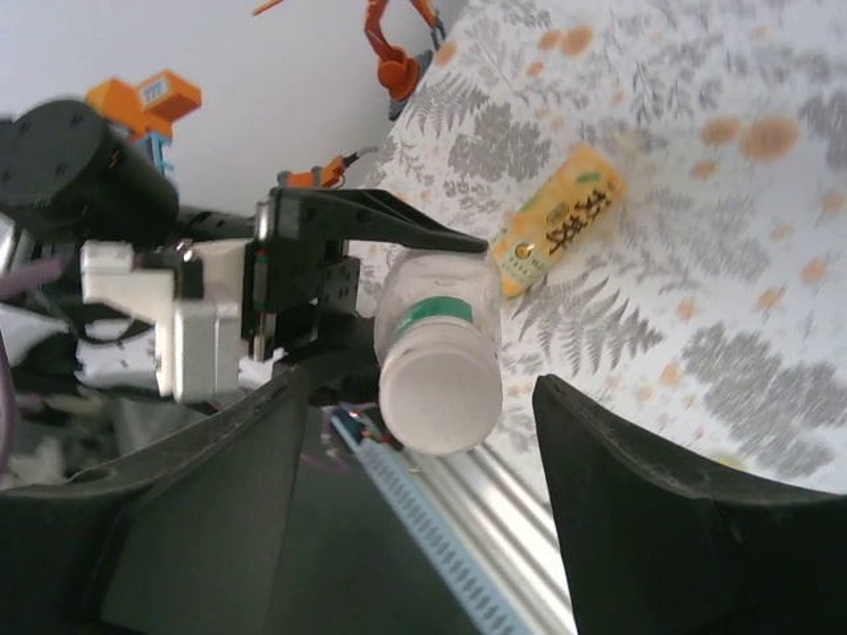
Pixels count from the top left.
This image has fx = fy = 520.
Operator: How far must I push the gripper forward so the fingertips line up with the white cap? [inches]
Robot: 0.6 inches
